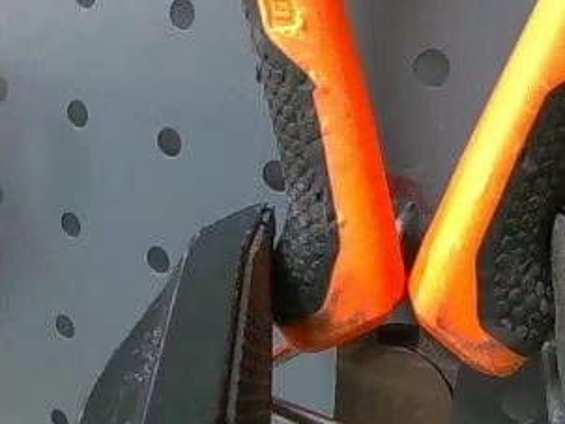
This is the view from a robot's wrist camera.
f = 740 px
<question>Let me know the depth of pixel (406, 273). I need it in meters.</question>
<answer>0.103</answer>
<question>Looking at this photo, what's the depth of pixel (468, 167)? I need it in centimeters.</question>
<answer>8.8</answer>
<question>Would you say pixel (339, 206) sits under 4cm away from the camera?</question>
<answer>Nope.</answer>
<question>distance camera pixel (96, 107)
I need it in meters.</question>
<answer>0.145</answer>
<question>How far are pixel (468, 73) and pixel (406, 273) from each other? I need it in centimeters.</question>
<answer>3.0</answer>
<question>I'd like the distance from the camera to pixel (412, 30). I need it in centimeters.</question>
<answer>10.8</answer>
